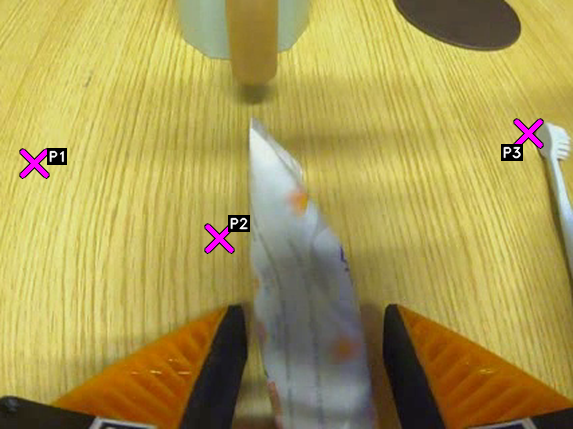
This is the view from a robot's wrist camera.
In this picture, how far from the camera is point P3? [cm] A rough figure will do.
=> Roughly 20 cm.
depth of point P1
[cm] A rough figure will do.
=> Roughly 19 cm.
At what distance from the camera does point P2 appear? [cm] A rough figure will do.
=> Roughly 18 cm.
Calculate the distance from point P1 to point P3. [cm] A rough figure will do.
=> Roughly 26 cm.
